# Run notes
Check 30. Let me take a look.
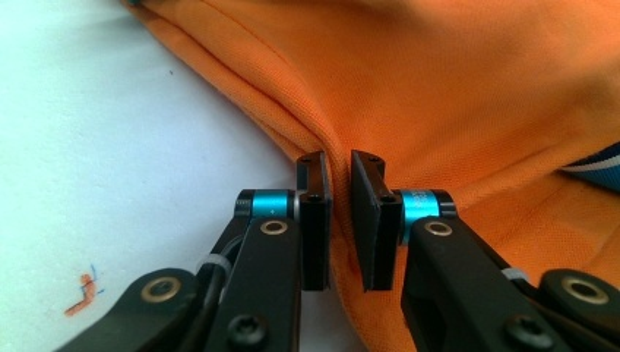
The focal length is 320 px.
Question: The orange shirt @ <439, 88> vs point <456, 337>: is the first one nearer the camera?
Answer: No.

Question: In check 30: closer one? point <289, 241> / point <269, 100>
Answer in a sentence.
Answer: The nearer to the camera, of point <289, 241> and point <269, 100>, is point <289, 241>.

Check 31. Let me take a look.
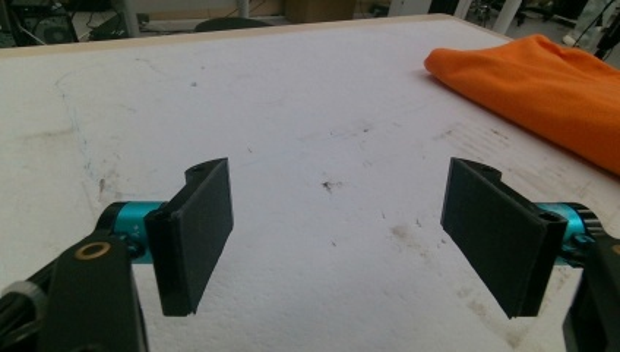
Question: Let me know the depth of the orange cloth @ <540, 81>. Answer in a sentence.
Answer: From the viewpoint of this photo, the orange cloth @ <540, 81> is 11.0 inches away.

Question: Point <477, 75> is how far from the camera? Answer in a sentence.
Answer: The image puts point <477, 75> at a depth of 11.9 inches.

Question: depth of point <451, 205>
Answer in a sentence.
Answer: In this image, the depth of point <451, 205> is roughly 4.2 inches.

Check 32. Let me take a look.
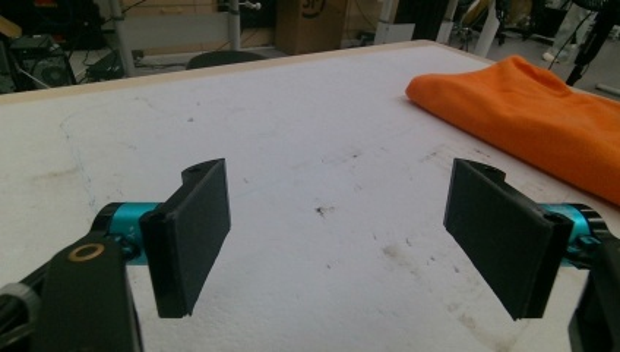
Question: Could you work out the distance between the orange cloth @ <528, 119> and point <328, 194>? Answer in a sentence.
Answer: The direct distance between the orange cloth @ <528, 119> and point <328, 194> works out to 8.0 inches.

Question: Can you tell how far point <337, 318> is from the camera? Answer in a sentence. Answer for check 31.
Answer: The distance from the camera to point <337, 318> is 5.4 inches.

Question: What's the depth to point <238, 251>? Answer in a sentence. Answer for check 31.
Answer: Point <238, 251> appears at a camera distance of 6.1 inches.

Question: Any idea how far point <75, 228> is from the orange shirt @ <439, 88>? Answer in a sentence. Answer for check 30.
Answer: As the crow flies, point <75, 228> to the orange shirt @ <439, 88> is 6.1 inches.

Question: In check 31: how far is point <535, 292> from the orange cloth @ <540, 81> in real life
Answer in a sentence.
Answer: The orange cloth @ <540, 81> and point <535, 292> sit about 11.1 inches from each other.

